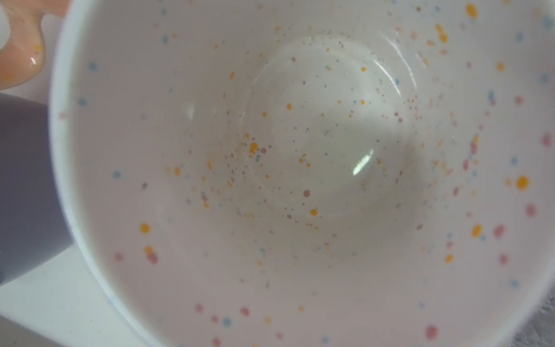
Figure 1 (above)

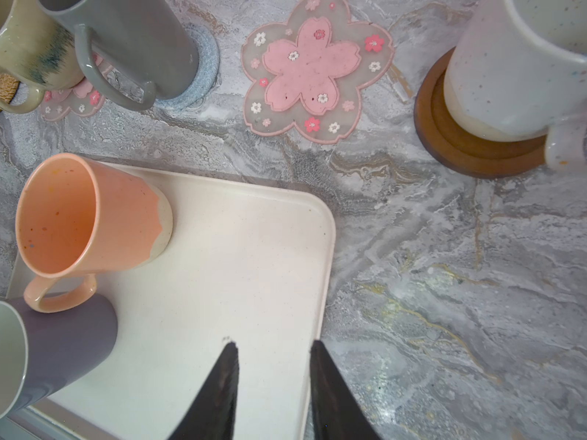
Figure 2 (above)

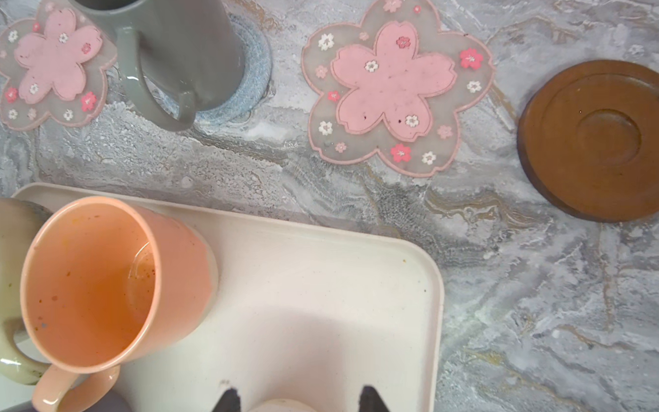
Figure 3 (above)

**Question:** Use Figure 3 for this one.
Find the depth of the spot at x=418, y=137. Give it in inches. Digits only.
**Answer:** 10.7

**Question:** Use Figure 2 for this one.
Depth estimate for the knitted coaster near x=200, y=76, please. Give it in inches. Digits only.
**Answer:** 10.6

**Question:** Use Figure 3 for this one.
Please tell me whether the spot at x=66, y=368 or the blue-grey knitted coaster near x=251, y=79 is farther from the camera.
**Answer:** blue-grey knitted coaster near x=251, y=79

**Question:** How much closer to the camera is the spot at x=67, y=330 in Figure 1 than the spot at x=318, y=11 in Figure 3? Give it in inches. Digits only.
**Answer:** 4.3

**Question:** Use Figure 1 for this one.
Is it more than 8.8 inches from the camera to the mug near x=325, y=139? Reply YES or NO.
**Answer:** NO

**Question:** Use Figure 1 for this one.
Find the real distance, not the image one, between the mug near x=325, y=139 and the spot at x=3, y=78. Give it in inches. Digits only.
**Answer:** 5.0

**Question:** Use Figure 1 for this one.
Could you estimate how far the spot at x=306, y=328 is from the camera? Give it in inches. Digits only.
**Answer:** 2.9

